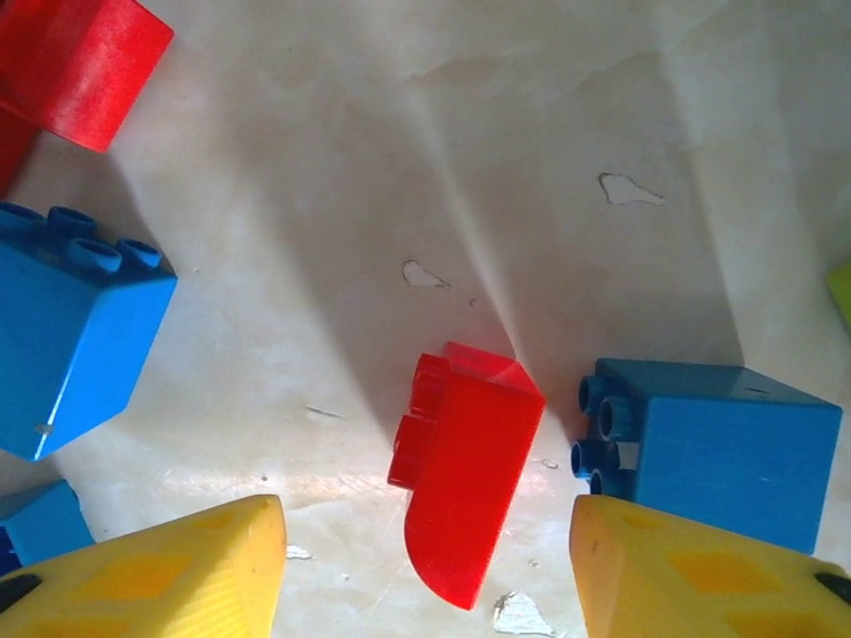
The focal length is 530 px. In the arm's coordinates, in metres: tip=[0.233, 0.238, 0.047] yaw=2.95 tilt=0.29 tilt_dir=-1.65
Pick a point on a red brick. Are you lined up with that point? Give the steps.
Red brick: at (466, 465)
Going straight down, the gripper lands at: (430, 497)
Gap right in the picture ≈ 0.007 m
Gap up in the picture ≈ 0.006 m
Picture right, in the arm's axes = (cos(yaw), sin(yaw)) = (cos(2.95), sin(2.95)) = (-0.982, 0.190)
Picture up, in the arm's axes = (-sin(yaw), cos(yaw)) = (-0.190, -0.982)
Move = gap right × picture right + gap up × picture up = 0.007 × (-0.982, 0.190) + 0.006 × (-0.190, -0.982) = (-0.008, -0.005) m
Target = tip + move = (0.233, 0.238) + (-0.008, -0.005) = (0.225, 0.233) m
Distance to move = √((-0.008)² + (-0.005)²) = 0.009 m
Lined up (within 0.02 m)? 0.009 < 0.02, so yes
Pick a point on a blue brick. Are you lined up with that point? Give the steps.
Blue brick: at (718, 445)
Going straight down, the gripper lands at: (430, 497)
Gap right in the picture ≈ 0.055 m
Gap up in the picture ≈ 0.011 m
Picture right, in the arm's axes = (cos(yaw), sin(yaw)) = (cos(2.95), sin(2.95)) = (-0.982, 0.190)
Picture up, in the arm's axes = (-sin(yaw), cos(yaw)) = (-0.190, -0.982)
Move = gap right × picture right + gap up × picture up = 0.055 × (-0.982, 0.190) + 0.011 × (-0.190, -0.982) = (-0.056, 0.000) m
Target = tip + move = (0.233, 0.238) + (-0.056, 0.000) = (0.177, 0.238) m
Distance to move = √((-0.056)² + 0.000²) = 0.056 m
Lined up (within 0.02 m)? 0.056 ≥ 0.02, so no
